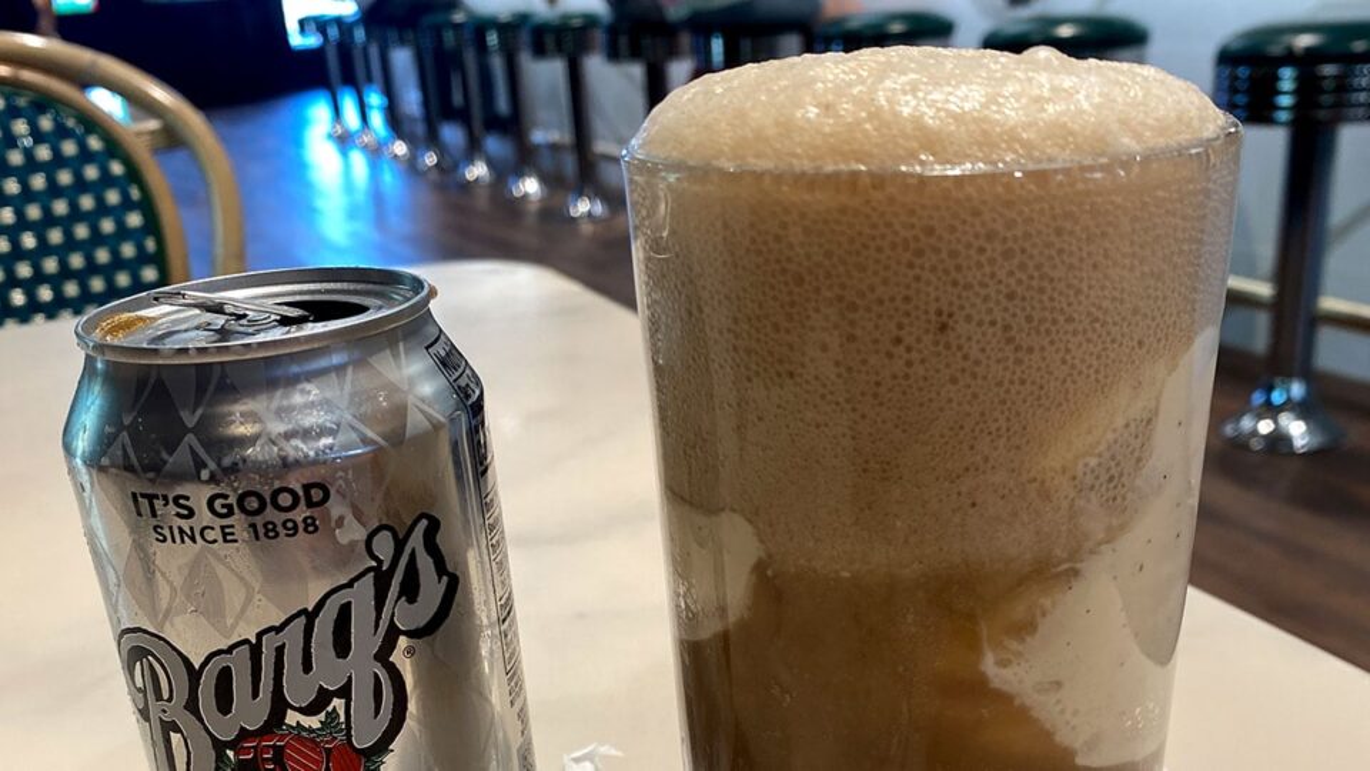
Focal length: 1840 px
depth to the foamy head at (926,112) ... 25.5cm
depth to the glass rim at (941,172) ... 25.3cm
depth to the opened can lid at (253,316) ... 28.6cm
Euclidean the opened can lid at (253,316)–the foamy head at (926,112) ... 10.9cm
